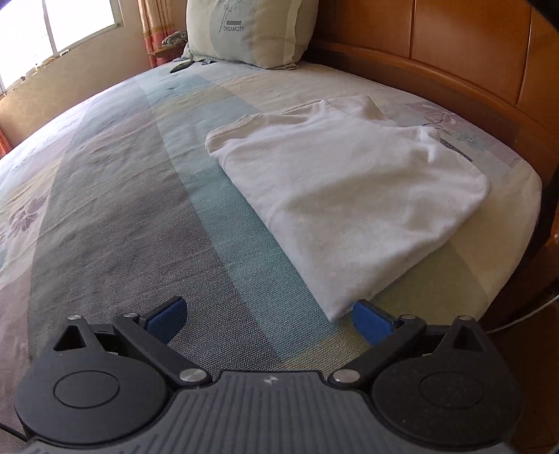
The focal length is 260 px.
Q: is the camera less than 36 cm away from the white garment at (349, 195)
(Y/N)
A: Y
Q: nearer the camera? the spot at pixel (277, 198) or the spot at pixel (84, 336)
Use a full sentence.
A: Comparing the spot at pixel (277, 198) and the spot at pixel (84, 336), the smaller distance from the camera belongs to the spot at pixel (84, 336).
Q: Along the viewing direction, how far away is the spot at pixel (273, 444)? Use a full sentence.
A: The camera sees the spot at pixel (273, 444) at a depth of 3.7 cm.
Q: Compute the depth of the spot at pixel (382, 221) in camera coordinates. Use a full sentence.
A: From where the picture was taken, the spot at pixel (382, 221) is about 18.9 cm away.
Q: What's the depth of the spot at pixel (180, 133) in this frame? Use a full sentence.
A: From where the picture was taken, the spot at pixel (180, 133) is about 37.4 cm away.
